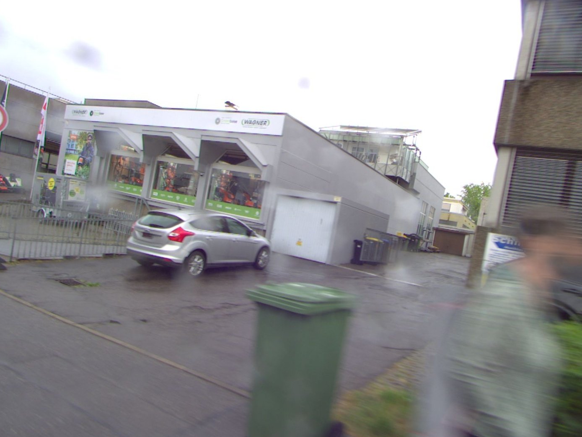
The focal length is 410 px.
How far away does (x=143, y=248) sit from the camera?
908cm

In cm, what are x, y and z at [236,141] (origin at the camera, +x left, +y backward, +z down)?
(207, -1594, -283)

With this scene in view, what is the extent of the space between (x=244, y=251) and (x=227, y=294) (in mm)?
2749

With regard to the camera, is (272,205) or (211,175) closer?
(272,205)

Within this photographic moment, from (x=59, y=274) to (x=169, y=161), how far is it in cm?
1219

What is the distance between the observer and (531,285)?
1.42m

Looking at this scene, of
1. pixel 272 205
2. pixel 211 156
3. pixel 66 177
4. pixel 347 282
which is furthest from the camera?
pixel 66 177

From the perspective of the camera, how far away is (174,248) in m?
8.89

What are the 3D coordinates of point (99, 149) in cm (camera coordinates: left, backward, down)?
(995, -2176, -344)

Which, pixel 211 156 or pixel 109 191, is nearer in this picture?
pixel 211 156

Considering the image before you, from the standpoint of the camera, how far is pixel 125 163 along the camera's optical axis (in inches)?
926

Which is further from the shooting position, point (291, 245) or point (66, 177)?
point (66, 177)

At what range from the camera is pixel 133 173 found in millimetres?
24226

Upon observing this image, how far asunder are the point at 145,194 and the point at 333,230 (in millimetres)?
10307

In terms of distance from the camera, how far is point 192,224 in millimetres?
9507

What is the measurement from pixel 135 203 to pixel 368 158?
1959 cm

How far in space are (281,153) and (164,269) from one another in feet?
26.0

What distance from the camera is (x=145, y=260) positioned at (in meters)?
8.95

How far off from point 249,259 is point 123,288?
3.71m

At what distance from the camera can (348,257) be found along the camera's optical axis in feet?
53.3

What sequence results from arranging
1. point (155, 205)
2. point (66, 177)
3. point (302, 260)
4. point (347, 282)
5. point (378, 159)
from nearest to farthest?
point (347, 282)
point (302, 260)
point (155, 205)
point (66, 177)
point (378, 159)

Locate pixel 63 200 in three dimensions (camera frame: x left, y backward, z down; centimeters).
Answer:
(1078, -1975, -81)

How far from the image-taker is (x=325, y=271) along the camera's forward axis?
519 inches
